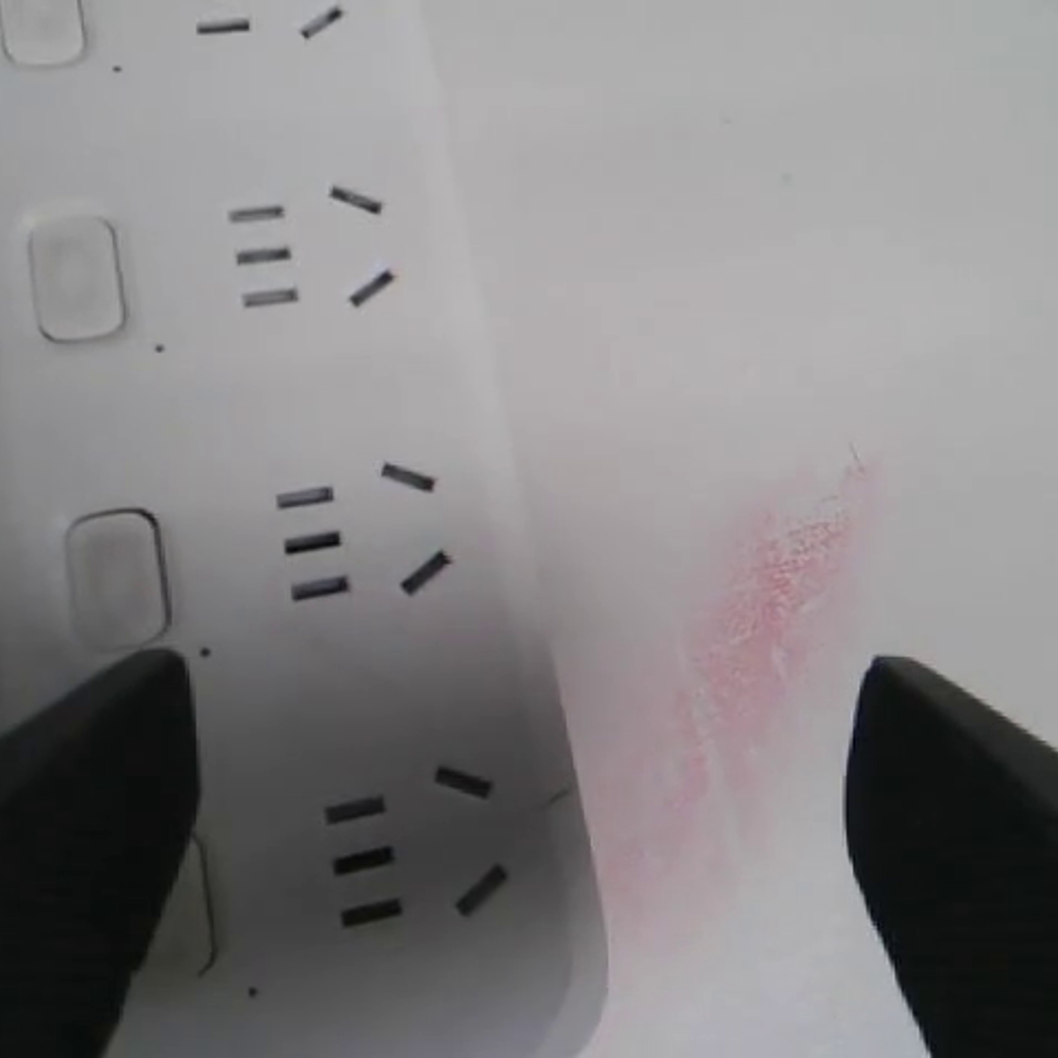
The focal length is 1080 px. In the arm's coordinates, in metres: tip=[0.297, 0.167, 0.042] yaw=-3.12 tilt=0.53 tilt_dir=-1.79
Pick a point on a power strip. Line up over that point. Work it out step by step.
Power strip: at (241, 450)
Going straight down, the gripper lands at: (494, 766)
Gap right in the picture ≈ -0.034 m
Gap up in the picture ≈ 0.042 m
Picture right, in the arm's axes = (cos(yaw), sin(yaw)) = (cos(-3.12), sin(-3.12)) = (-1.000, -0.022)
Picture up, in the arm's axes = (-sin(yaw), cos(yaw)) = (0.022, -1.000)
Move = gap right * picture right + gap up * picture up = -0.034 * (-1.000, -0.022) + 0.042 * (0.022, -1.000) = (0.035, -0.041) m
Target = tip + move = (0.297, 0.167) + (0.035, -0.041) = (0.332, 0.126) m
Distance to move = sqrt(0.035^2 + (-0.041)^2) = 0.054 m
Lined up to begin with (within 0.02 m)? 0.054 >= 0.02, so no
